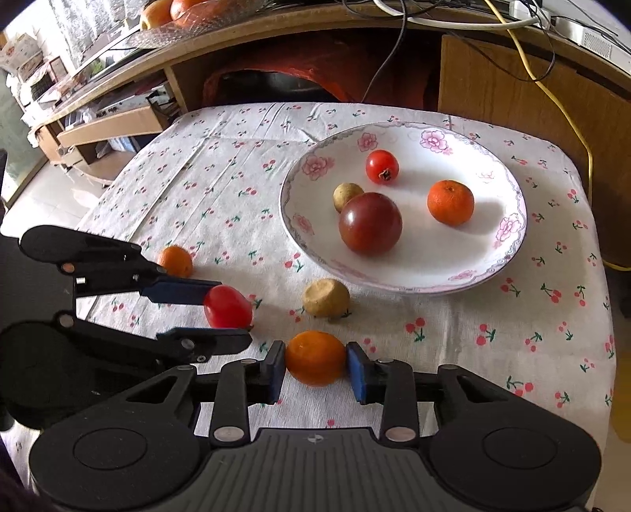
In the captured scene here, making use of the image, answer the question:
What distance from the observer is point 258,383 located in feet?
0.321

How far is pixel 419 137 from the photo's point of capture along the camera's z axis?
23.7 centimetres

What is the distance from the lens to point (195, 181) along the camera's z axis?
11.55 inches

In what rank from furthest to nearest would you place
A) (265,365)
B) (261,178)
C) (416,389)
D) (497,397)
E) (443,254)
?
(261,178)
(443,254)
(265,365)
(416,389)
(497,397)

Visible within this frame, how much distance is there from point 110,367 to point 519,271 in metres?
0.247

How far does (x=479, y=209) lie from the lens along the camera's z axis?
19.9cm

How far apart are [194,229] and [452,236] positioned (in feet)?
0.722

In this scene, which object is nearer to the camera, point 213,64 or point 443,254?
point 443,254

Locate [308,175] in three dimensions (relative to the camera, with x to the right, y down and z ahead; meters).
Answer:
(-0.007, -0.085, 0.232)

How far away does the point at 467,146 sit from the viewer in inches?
8.37

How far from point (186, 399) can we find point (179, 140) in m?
0.400

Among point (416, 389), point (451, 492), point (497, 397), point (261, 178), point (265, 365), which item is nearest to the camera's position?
point (451, 492)

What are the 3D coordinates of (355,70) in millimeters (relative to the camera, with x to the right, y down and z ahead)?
(55, -296, 340)

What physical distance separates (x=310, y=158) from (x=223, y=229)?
0.097 metres

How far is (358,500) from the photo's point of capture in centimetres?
3.7

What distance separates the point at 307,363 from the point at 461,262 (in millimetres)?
120

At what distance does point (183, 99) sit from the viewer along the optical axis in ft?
1.285

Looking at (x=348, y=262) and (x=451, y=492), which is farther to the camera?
(x=348, y=262)

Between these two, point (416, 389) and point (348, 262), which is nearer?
point (416, 389)

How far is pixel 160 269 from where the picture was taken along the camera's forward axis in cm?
16.5

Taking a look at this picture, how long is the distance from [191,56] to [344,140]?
0.302 meters

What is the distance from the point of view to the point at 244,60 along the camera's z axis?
37.6 cm

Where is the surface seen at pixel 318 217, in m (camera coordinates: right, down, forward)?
(0.001, -0.046, 0.219)
